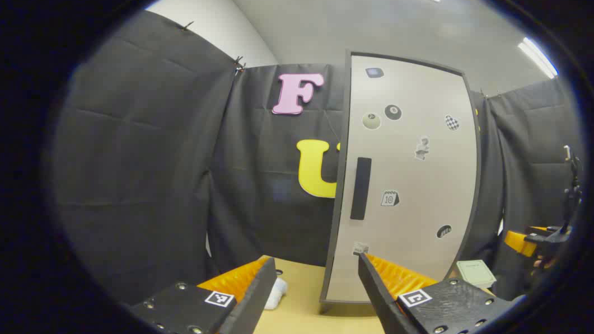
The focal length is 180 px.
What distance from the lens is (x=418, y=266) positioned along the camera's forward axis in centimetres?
30.9

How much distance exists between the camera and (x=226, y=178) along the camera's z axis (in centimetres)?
96.7

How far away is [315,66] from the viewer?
3.278ft

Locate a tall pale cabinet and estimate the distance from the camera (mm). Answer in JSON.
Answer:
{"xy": [407, 188], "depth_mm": 333}

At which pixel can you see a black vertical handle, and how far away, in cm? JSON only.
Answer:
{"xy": [360, 188], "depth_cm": 34.1}

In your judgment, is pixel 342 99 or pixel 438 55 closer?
pixel 342 99

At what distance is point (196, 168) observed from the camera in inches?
34.68

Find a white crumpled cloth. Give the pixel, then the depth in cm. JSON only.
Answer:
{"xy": [276, 292], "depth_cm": 48.1}

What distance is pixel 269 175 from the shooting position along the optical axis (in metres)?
0.940

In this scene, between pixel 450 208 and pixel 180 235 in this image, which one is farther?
pixel 180 235

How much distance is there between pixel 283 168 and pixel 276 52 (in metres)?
2.530

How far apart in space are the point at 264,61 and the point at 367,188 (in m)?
2.499

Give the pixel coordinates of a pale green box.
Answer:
[476, 272]

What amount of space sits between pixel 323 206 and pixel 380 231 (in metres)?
0.519

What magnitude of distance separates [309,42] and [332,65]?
64.21 inches

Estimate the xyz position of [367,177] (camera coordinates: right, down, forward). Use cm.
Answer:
(14.1, 2.4, 33.8)

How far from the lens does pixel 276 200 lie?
91.9 cm

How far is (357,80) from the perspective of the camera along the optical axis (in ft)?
1.255

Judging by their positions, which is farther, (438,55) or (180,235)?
(438,55)

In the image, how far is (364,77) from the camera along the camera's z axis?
0.377 m

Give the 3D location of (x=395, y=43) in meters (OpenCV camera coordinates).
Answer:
(1.198, -1.830, 1.503)
